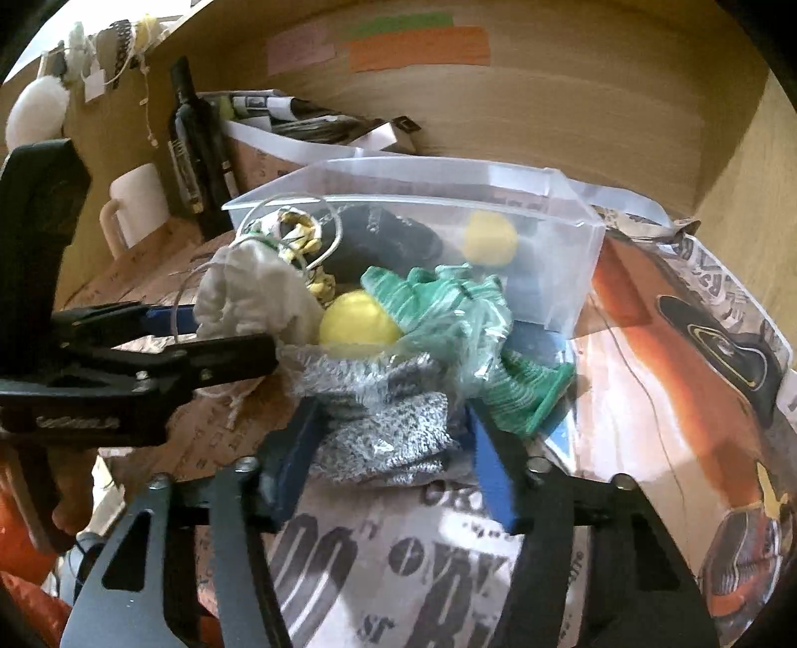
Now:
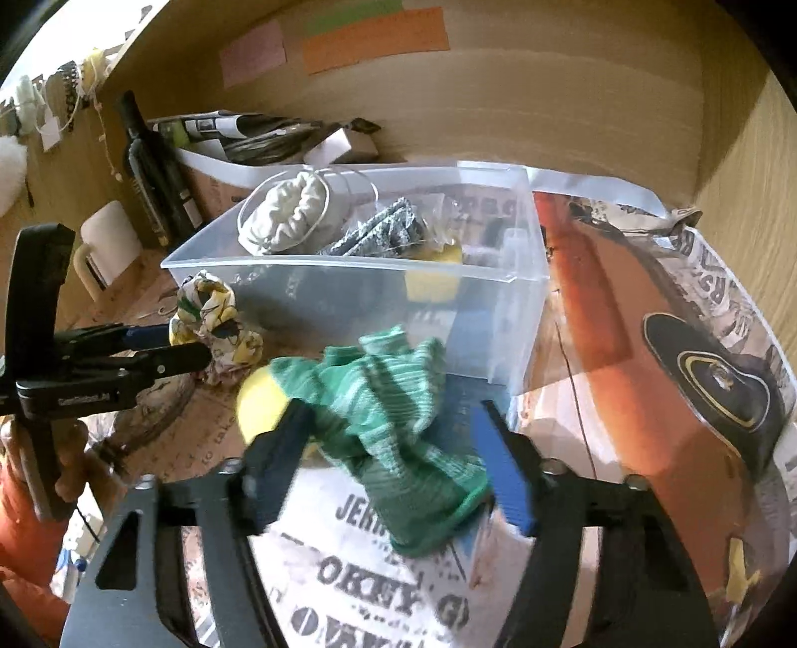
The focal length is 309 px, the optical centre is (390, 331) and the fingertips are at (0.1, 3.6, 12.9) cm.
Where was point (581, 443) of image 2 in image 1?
[629, 374]
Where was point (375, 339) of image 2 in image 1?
[450, 267]
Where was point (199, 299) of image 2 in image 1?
[280, 231]
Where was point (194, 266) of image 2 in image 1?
[264, 206]
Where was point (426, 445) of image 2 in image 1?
[509, 350]
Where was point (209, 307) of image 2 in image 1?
[291, 238]
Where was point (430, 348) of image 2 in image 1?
[497, 282]
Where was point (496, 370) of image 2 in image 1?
[554, 312]
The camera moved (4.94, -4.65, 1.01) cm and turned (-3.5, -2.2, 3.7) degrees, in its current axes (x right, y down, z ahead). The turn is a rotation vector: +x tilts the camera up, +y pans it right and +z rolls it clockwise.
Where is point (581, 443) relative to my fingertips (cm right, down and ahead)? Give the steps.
Match in image 1: (629, 374)
Lens distortion: too large to triangulate
Depth by eye ≈ 12.1 cm
Right of the camera ≈ 9.2 cm
Down from the camera ≈ 5.4 cm
Offset = (right, down, depth) - fingertips = (9.2, 5.4, 12.1) - (0.1, 3.6, 12.9) = (9.1, 1.8, -0.8) cm
Is that point where the fingertips would close? no
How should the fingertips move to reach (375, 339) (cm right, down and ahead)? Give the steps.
Match in image 1: (450, 267)
Lens distortion: small
Without the rotation = (450, 267) rotated by (3.5, 2.2, -3.7) degrees = (458, 242)
Shift in y = 242 - 339 = -97 px
Pixels from centre = 242 - 331 = -89 px
Depth = (focal length · move down - pixels from centre · move ahead) / shift = (309 · (-4.65) - (-89) · 1.01) / (-97) = (-1436.85 - (-89.89)) / (-97) = -1346.96 / (-97) = 13.9 cm
Right of the camera = (x - centre x) · depth / focal length = (375 - 390) · 13.9 / 309 = -0.7 cm
Down from the camera = (y - centre y) · depth / focal length = (339 - 331) · 13.9 / 309 = 0.4 cm
Offset = (right, down, depth) - fingertips = (-0.7, 0.4, 13.9) - (0.1, 3.6, 12.9) = (-0.8, -3.2, 1.0) cm
Is that point where the fingertips would close? no
